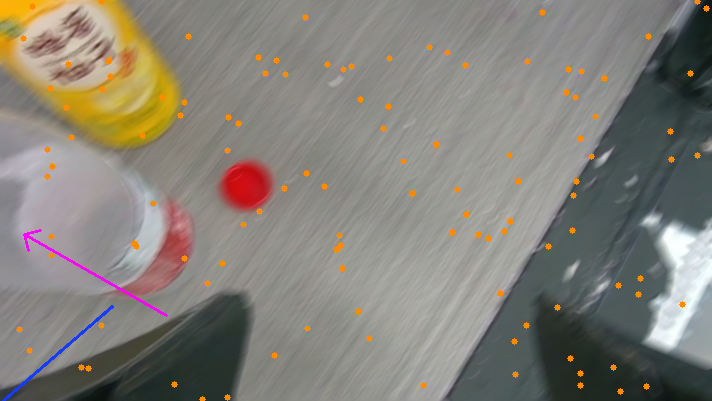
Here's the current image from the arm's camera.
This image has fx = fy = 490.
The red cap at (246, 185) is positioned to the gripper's left.
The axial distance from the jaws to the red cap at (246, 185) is 0.164 m.
